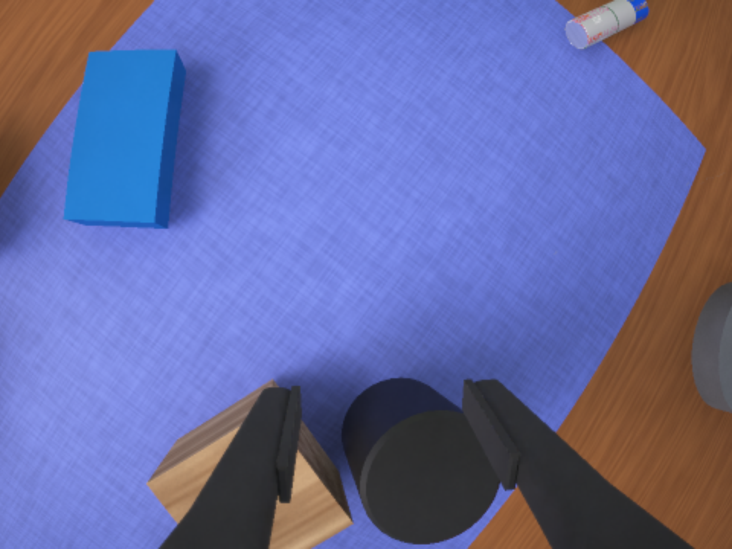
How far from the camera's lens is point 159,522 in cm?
16.9

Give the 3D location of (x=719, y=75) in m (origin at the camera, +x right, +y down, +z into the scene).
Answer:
(0.199, -0.109, 0.216)

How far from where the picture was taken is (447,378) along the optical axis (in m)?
0.187

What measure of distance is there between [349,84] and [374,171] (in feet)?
0.118

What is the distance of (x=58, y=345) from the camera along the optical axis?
16.4 centimetres

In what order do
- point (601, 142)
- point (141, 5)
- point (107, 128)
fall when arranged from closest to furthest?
point (107, 128), point (141, 5), point (601, 142)

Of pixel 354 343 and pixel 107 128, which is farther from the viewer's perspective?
pixel 354 343

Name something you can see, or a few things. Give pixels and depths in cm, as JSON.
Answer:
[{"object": "battery", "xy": [604, 22], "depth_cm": 18.7}, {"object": "block", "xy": [125, 139], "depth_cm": 15.1}, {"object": "cube", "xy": [308, 494], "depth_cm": 13.5}, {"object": "cylinder", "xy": [417, 462], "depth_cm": 13.1}]

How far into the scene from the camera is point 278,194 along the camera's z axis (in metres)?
0.178

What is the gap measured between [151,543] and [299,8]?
225 millimetres

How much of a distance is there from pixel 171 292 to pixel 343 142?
0.084 metres

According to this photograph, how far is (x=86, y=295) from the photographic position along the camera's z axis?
167mm

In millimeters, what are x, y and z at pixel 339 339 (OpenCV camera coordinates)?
(-10, 24, 181)

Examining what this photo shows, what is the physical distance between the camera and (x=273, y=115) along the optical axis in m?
0.179

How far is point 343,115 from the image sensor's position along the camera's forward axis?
18.3 centimetres

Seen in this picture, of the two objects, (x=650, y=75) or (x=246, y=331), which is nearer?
(x=246, y=331)

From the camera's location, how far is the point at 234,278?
175 mm

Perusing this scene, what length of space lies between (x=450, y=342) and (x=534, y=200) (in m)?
0.067
